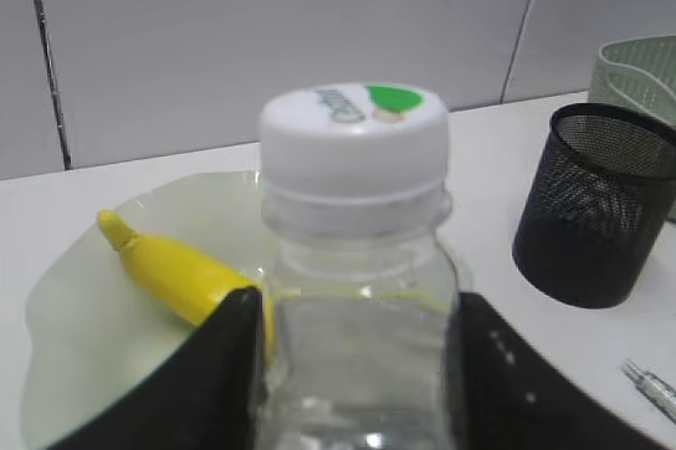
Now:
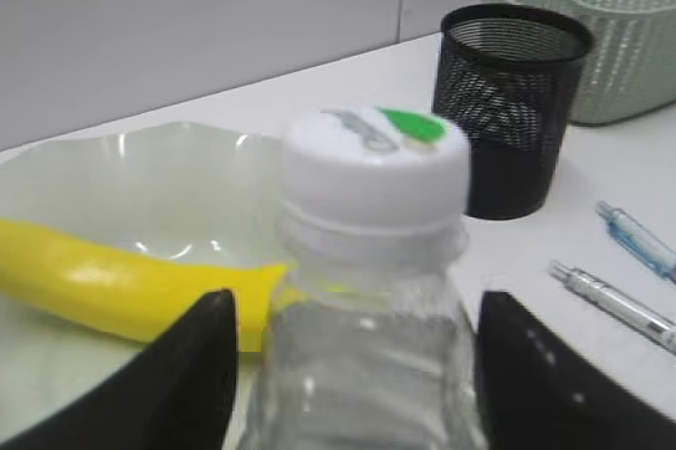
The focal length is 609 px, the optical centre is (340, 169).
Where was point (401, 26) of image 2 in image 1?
[506, 91]
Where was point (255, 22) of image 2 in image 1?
[378, 75]
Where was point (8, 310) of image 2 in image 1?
[153, 311]
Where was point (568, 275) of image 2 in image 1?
[641, 377]
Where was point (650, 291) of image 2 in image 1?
out of view
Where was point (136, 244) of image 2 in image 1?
[258, 268]
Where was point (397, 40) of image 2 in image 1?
[500, 101]
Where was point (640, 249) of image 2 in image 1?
out of view
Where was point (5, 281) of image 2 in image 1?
[160, 291]
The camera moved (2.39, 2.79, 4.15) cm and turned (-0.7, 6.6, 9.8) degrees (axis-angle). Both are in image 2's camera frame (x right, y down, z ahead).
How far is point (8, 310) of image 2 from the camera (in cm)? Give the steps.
In image 1: (153, 311)
Lens distortion: small
Corrected for the turn = (153, 311) rotated by (0.7, -6.6, -9.8) degrees = (102, 346)
Disparity in x = 102 − 8 = 94 px
Pixels from centre = 102 − 340 = -238 px
Depth = (focal length × move right − pixels from centre × move ahead) / disparity = (609 × 2.39 − (-238) × 4.15) / 94 = (1455.51 − (-987.7)) / 94 = 2443.21 / 94 = 26.0 cm
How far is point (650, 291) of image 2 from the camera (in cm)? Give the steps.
In image 1: out of view, so can't triangulate
Depth ≈ 30.7 cm
